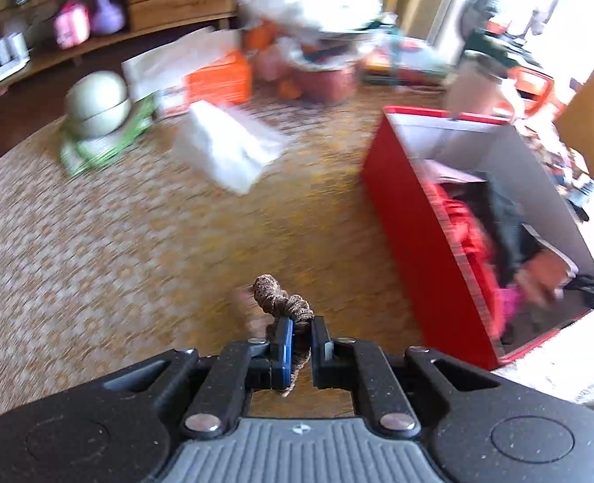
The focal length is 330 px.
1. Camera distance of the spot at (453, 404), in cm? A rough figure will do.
Estimated at 6 centimetres.
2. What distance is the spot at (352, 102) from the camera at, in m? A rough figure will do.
About 0.49 metres.
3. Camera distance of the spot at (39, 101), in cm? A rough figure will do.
That's 109 centimetres.
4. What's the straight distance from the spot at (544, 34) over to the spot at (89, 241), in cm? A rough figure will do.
319 centimetres
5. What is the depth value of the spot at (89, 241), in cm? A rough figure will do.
That's 32 centimetres.
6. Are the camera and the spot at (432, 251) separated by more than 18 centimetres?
yes
